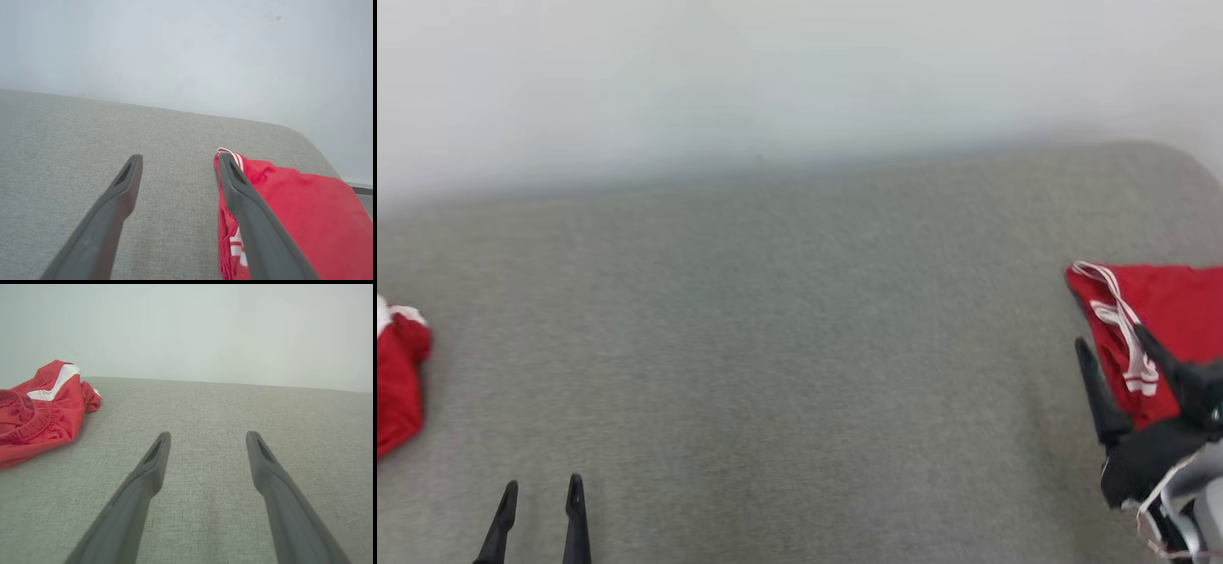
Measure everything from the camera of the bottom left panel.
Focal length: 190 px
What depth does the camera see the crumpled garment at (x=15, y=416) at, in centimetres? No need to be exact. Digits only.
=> 26
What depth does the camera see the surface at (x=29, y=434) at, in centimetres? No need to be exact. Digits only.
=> 22
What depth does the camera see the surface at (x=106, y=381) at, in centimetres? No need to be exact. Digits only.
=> 42
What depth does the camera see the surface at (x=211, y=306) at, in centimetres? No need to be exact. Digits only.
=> 51
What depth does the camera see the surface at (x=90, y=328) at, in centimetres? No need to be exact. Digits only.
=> 55
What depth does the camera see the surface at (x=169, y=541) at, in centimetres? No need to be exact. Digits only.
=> 15
